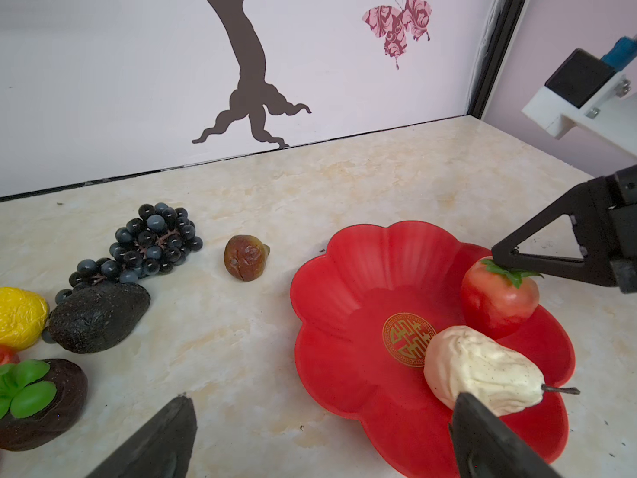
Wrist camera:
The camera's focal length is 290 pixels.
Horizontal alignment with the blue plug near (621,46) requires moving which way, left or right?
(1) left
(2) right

2

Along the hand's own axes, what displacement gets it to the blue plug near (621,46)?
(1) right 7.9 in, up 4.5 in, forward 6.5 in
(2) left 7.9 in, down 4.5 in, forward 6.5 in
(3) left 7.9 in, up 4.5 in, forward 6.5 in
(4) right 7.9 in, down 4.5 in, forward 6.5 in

1

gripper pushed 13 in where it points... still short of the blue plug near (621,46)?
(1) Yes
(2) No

2

